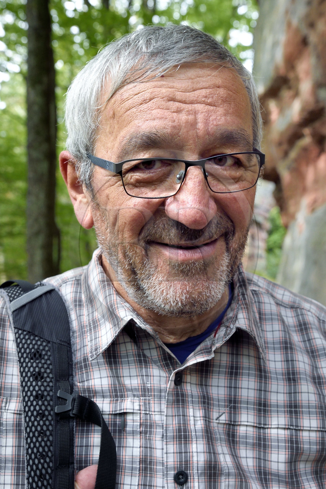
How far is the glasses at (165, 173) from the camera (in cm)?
62.9
